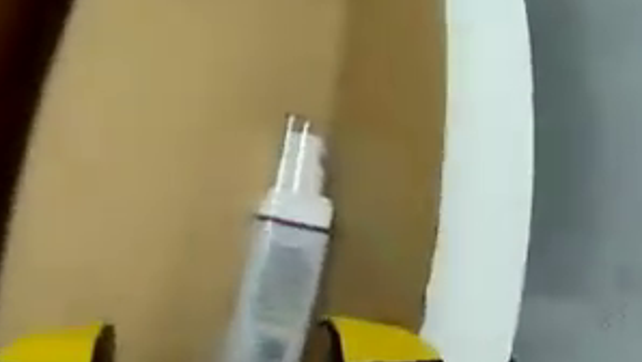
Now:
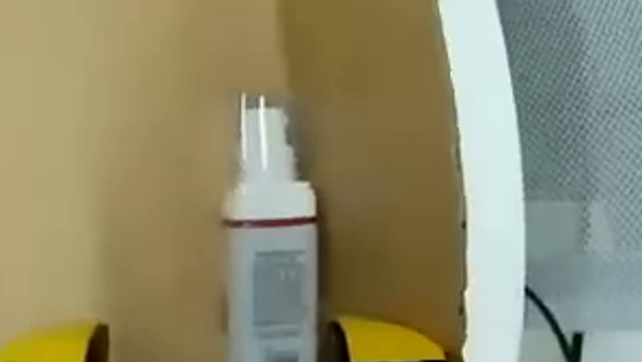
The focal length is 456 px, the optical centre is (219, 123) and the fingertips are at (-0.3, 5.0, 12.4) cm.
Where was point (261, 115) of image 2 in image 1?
[303, 138]
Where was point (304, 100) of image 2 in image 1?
[339, 134]
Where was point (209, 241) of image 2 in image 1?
[235, 239]
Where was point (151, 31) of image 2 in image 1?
[227, 58]
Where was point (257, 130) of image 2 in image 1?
[297, 150]
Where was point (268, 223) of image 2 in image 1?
[290, 226]
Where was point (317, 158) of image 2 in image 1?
[339, 181]
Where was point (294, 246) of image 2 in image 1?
[306, 251]
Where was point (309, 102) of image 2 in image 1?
[342, 136]
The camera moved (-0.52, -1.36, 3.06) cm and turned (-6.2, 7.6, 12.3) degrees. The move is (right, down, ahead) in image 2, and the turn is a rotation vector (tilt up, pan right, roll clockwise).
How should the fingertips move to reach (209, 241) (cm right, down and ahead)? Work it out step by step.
Same point in image 1: (235, 239)
Lens distortion: small
With the camera's turn undone = (235, 239) rotated by (6.2, -7.6, -12.3) degrees = (194, 189)
Shift in y = 189 - 241 = -52 px
Pixels from centre = 189 - 123 = 66 px
Depth = (focal length * move down - pixels from centre * move ahead) / shift = (456 * (-1.36) - 66 * 3.06) / (-52) = (-620.16 - 201.96) / (-52) = -822.12 / (-52) = 15.8 cm
Right of the camera = (x - centre x) * depth / focal length = (209 - 219) * 15.8 / 456 = -0.3 cm
Down from the camera = (y - centre y) * depth / focal length = (241 - 123) * 15.8 / 456 = 4.1 cm
From the fingertips = (right, down, depth) - fingertips = (-0.3, 4.1, 15.8) - (-0.3, 5.0, 12.4) = (0.0, -0.9, 3.4) cm
Would the fingertips close on that exact spot? no
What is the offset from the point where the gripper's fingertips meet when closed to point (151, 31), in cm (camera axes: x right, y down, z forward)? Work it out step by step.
Same point in image 1: (227, 58)
Lens distortion: too large to triangulate
Depth ≈ 16.1 cm
Right of the camera = (x - centre x) * depth / focal length = (151 - 219) * 16.1 / 456 = -2.4 cm
Down from the camera = (y - centre y) * depth / focal length = (31 - 123) * 16.1 / 456 = -3.2 cm
From the fingertips = (right, down, depth) - fingertips = (-2.4, -3.2, 16.1) - (-0.3, 5.0, 12.4) = (-2.1, -8.2, 3.7) cm
Would the fingertips close on that exact spot? no
